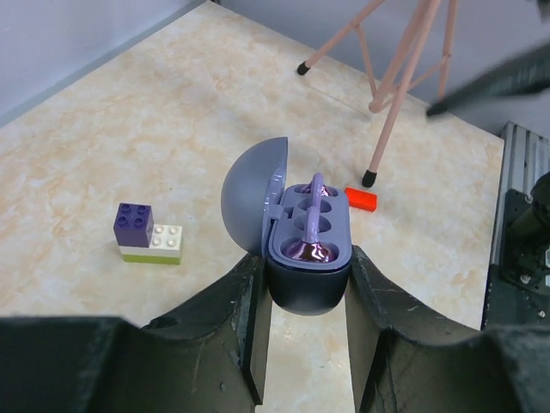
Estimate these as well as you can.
1. Distance of pixel (505, 94) from the lens? Answer in cm.
12.9 cm
2. Distance of pixel (503, 282) from the lens? Answer in cm.
51.6 cm
3. Distance of pixel (275, 249) from the lens? Answer in cm.
11.4 cm
4. Distance of pixel (68, 145) from the lens? Answer in cm.
53.9 cm
5. Distance of pixel (259, 26) from the lens? Answer in cm.
80.9 cm
6. Distance of pixel (329, 68) from the lens? Answer in cm.
76.2 cm
